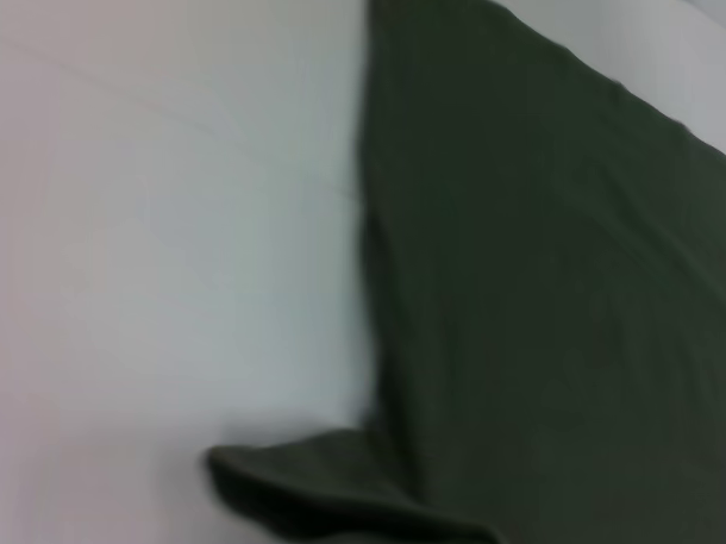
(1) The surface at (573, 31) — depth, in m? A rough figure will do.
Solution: about 0.66 metres
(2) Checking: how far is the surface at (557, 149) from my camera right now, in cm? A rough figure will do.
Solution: about 53 centimetres
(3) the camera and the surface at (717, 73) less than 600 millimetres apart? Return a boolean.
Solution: false
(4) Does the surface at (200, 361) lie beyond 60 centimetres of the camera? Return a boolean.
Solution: false
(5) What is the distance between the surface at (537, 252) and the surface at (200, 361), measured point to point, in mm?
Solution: about 245 millimetres
